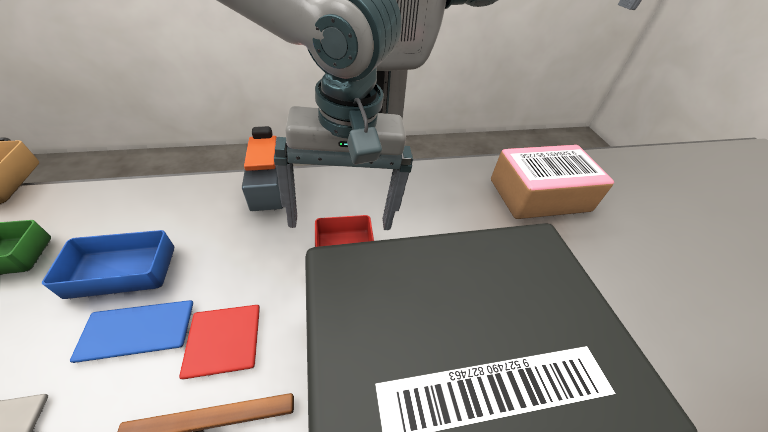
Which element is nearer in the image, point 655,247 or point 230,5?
point 230,5

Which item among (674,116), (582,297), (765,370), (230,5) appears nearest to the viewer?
(230,5)

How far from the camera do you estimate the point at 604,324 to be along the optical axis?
0.31 meters

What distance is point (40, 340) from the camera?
409 millimetres

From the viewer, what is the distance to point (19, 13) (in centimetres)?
146.5

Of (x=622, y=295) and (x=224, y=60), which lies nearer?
(x=622, y=295)

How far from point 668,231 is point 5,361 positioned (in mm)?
1023

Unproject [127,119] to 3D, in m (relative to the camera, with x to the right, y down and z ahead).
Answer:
(-1.494, -0.562, 1.889)

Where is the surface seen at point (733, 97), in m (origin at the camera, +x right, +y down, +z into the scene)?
(1.776, -0.602, 1.648)

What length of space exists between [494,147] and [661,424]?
219.9 cm

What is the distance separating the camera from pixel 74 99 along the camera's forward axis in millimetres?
1762

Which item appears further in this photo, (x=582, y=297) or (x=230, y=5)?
(x=582, y=297)

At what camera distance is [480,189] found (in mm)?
658

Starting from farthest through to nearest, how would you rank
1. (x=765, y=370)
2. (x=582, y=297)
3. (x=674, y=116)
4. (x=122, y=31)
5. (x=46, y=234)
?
1. (x=674, y=116)
2. (x=122, y=31)
3. (x=46, y=234)
4. (x=765, y=370)
5. (x=582, y=297)

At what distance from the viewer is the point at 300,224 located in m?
0.57

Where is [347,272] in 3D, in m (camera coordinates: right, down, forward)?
(-0.037, 0.057, 0.328)

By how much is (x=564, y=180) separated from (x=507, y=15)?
5.637ft

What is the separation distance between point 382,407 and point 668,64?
103.11 inches

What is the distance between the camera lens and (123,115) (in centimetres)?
186.8

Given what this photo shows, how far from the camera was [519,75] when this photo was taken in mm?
2131

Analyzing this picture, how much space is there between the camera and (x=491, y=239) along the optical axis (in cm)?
37.0

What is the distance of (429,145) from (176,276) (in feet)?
6.43

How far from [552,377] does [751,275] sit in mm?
556
